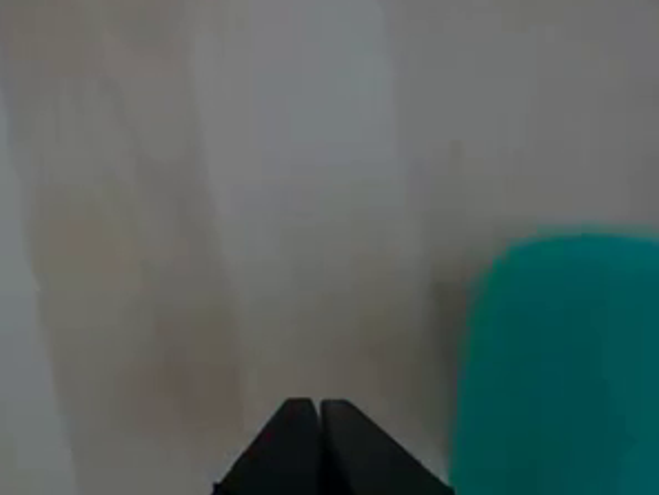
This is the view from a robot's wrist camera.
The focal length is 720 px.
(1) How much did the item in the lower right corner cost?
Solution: Can't tell from the photo
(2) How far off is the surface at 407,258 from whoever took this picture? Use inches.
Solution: Depth: 6.1 inches.
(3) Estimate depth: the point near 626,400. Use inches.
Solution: 6.1 inches from the camera.
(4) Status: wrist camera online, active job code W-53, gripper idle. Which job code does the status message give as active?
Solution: The active job code is W-53.
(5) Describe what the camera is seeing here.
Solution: The view is dim and blurry, looking at a pale surface with broad streaks of grey and light brown. A teal object with a rounded corner is partly in view at the lower right. The dark tips of the gripper show at the bottom edge.
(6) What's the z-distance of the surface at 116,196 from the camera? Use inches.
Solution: 6.2 inches from the camera.
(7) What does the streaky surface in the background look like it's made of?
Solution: Wood or a wood-look material
